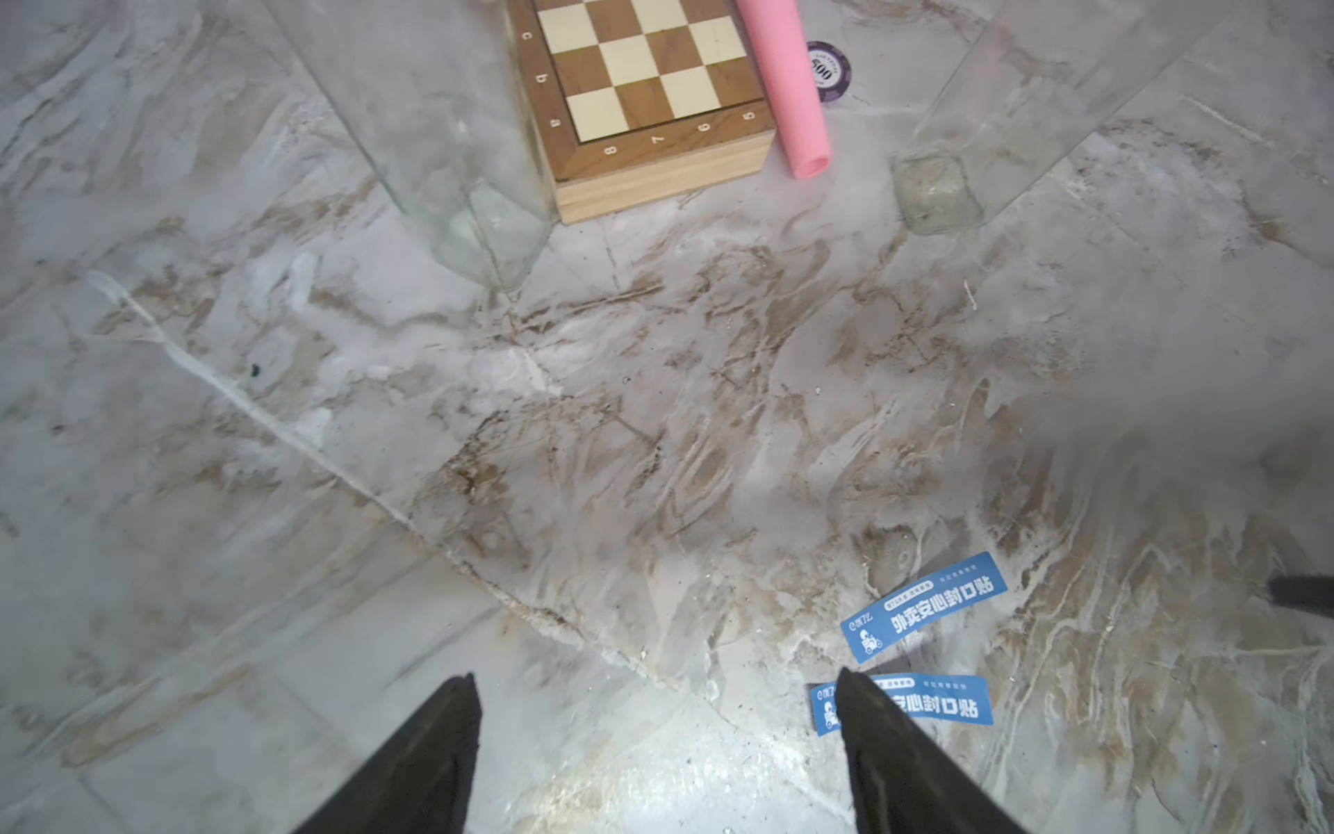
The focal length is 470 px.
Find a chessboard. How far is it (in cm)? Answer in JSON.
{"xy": [641, 79], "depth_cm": 24.2}
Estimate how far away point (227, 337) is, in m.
0.23
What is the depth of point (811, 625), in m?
0.23
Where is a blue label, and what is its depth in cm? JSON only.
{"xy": [966, 583], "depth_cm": 22.8}
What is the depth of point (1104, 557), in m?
0.25
